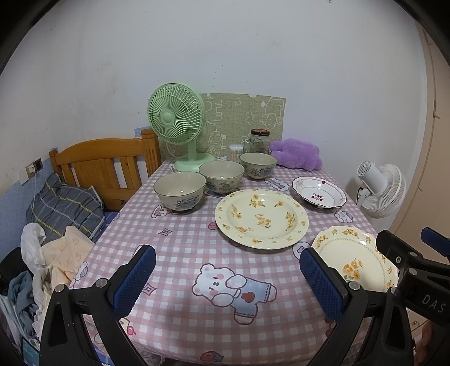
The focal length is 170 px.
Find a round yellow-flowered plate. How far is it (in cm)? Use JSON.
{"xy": [260, 219], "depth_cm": 39.6}
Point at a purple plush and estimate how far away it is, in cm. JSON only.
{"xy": [294, 154], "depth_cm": 64.1}
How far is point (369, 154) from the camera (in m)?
0.689
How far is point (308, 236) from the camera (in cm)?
35.0
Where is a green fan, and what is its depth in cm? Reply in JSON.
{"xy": [175, 107], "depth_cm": 45.4}
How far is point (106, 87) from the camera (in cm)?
57.6
